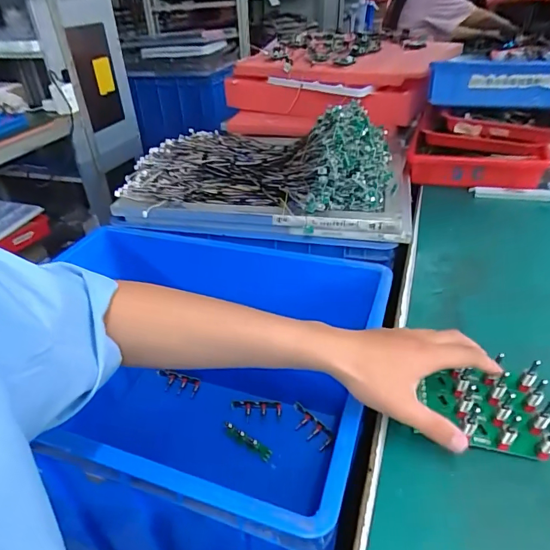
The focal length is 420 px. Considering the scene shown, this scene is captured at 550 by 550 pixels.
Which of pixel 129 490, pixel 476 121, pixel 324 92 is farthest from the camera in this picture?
pixel 324 92

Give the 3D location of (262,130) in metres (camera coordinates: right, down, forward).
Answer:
(-0.037, -0.410, 1.217)

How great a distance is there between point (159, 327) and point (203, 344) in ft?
0.144

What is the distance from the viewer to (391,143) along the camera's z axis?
1.073 meters

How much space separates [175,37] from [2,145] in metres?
1.413

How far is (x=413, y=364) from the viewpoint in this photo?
365mm

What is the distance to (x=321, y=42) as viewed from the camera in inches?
48.55

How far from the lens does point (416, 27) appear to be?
94.70 inches

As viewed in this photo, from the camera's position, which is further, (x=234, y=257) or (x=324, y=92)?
(x=324, y=92)

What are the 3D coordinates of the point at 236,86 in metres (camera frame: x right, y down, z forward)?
(-0.113, -0.535, 1.222)

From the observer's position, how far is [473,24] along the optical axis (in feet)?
7.307

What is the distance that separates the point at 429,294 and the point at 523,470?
258 mm

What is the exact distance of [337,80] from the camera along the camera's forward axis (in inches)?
42.34

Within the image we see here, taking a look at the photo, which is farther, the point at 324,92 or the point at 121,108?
the point at 121,108

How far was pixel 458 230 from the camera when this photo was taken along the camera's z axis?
71.3 centimetres

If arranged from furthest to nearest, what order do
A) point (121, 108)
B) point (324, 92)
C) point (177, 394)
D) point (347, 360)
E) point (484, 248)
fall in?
1. point (121, 108)
2. point (324, 92)
3. point (177, 394)
4. point (484, 248)
5. point (347, 360)

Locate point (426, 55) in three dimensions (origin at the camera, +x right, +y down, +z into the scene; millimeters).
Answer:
(388, -561, 1123)

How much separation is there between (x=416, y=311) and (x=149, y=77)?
7.587ft

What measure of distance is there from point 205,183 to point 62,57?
1000mm

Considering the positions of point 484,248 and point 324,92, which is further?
point 324,92

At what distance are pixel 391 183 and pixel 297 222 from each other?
189mm

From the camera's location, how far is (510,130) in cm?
80.6

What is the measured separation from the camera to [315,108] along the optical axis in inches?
42.78
